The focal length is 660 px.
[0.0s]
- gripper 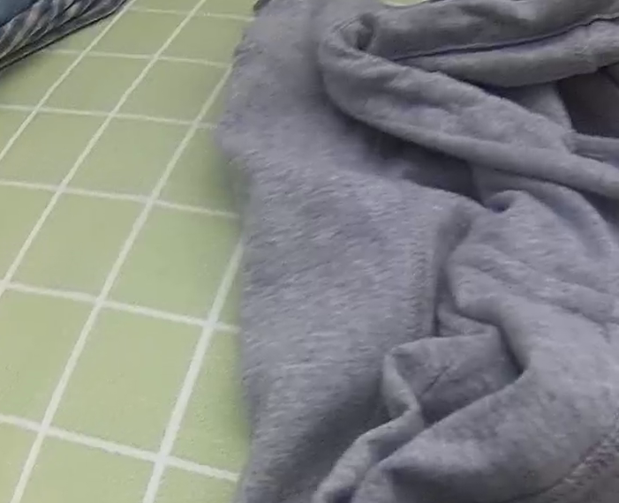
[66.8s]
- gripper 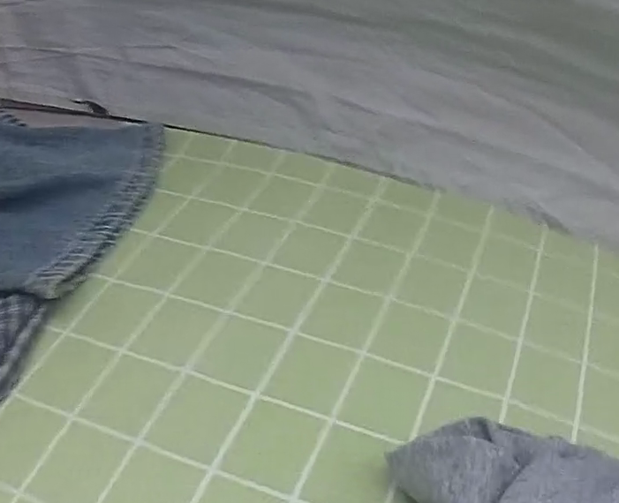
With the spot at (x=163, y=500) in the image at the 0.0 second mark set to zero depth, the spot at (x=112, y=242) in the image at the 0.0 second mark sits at 0.059 metres.
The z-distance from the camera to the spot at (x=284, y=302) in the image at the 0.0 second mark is 0.184 metres.
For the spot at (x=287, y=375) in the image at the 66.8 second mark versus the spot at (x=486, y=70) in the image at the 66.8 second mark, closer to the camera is the spot at (x=287, y=375) in the image at the 66.8 second mark.
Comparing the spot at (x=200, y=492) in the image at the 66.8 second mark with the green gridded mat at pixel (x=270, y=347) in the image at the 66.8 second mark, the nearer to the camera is the spot at (x=200, y=492) in the image at the 66.8 second mark.
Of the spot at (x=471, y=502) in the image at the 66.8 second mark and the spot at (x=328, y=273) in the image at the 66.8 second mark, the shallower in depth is the spot at (x=471, y=502) in the image at the 66.8 second mark.
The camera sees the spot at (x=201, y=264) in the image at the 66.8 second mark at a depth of 0.389 metres.
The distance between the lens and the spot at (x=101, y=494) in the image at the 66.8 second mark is 0.262 metres.
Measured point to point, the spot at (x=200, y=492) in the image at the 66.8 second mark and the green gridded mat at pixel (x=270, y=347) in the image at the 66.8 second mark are 0.093 metres apart.
